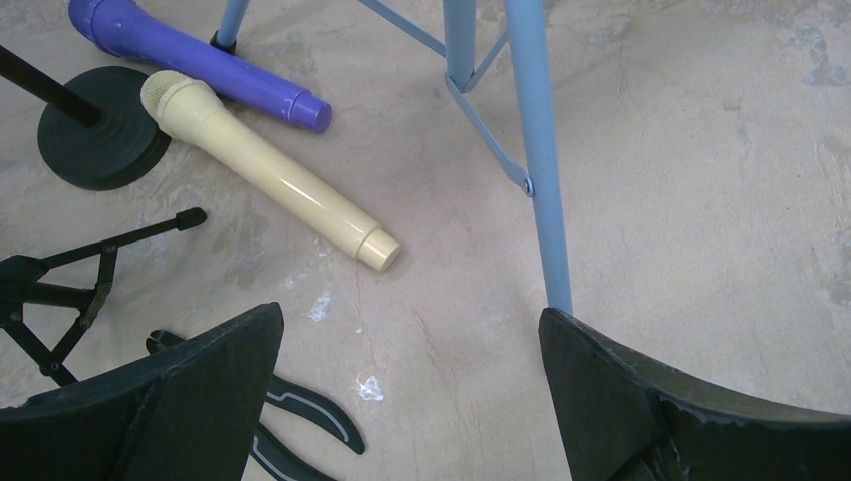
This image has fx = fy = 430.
Relative to the round-base mic holder at (94, 140), is steering to the left a move away from or toward it? Answer: toward
If the left and right halves of the photo were swapped, would the tan microphone at (266, 175) end up in the right half? Answer: yes
